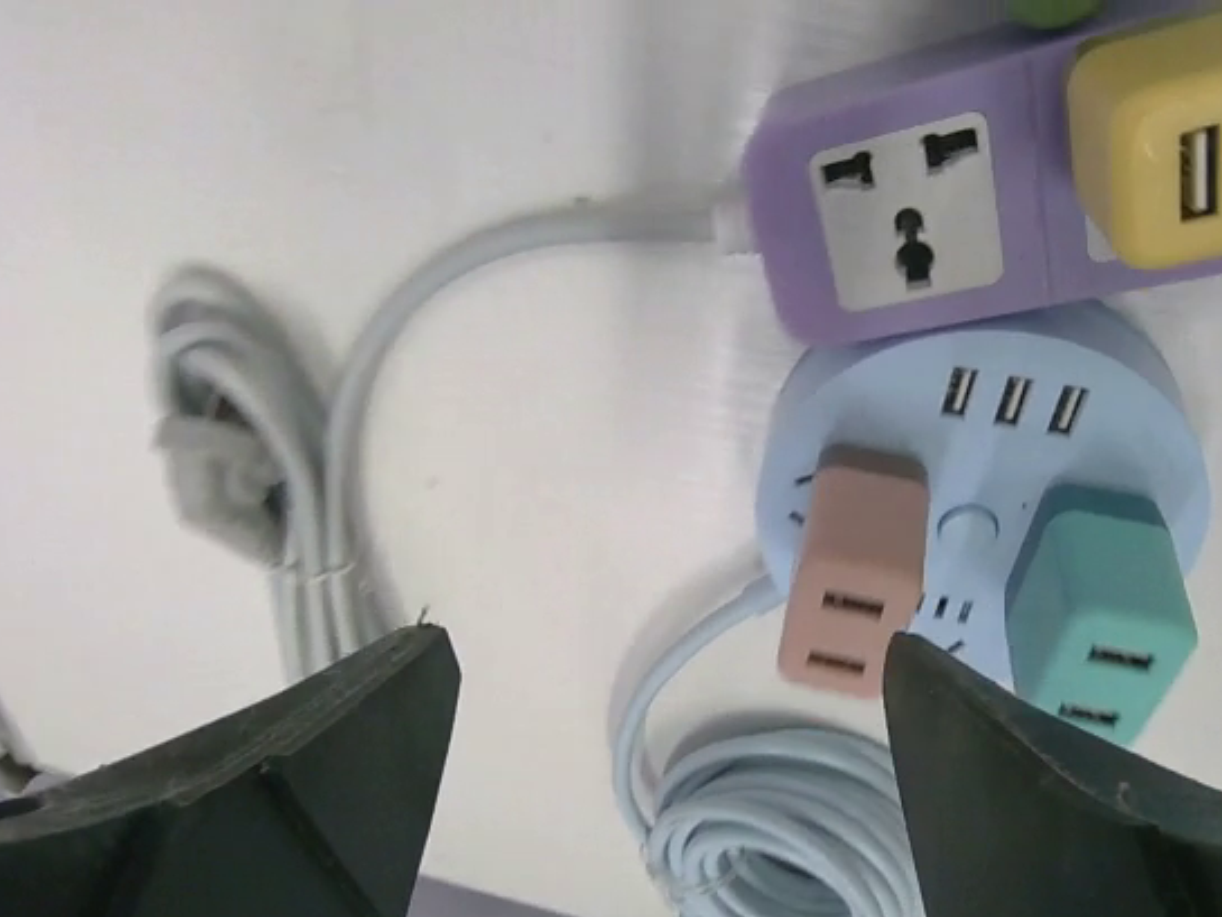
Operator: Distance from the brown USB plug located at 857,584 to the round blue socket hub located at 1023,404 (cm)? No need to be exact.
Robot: Close to 6 centimetres.
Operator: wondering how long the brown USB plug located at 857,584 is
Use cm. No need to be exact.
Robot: Estimated 6 centimetres.
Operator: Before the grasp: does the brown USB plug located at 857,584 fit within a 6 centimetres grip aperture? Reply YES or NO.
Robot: YES.
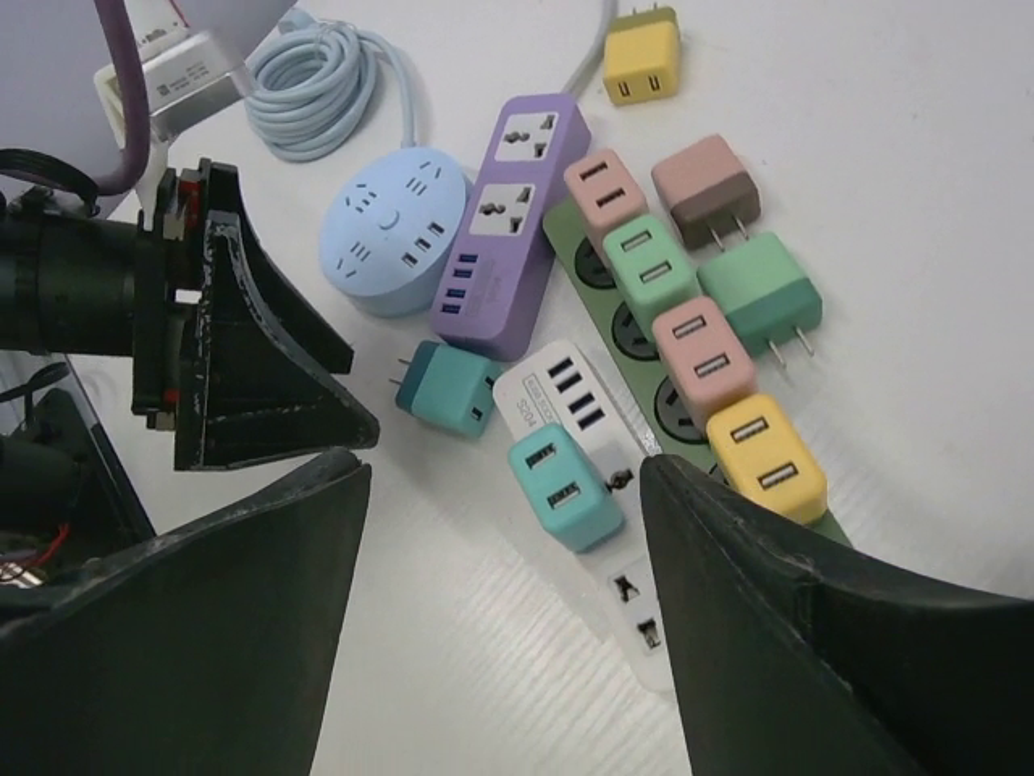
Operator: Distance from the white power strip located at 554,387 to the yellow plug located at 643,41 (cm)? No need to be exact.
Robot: Close to 22 centimetres.
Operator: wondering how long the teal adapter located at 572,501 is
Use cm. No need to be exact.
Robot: Estimated 5 centimetres.
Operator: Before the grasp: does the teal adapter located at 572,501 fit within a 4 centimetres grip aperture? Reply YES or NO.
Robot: YES.
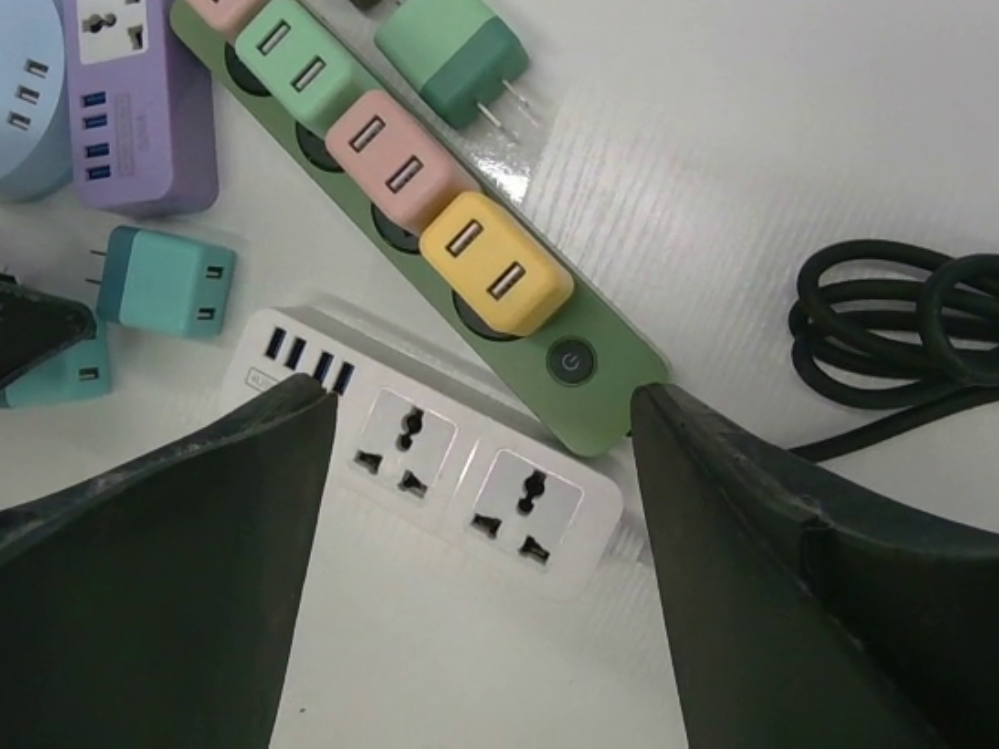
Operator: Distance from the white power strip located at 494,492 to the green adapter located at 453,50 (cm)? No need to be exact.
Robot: Close to 16 centimetres.
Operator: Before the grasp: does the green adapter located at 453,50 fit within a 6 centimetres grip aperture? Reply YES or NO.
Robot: YES.
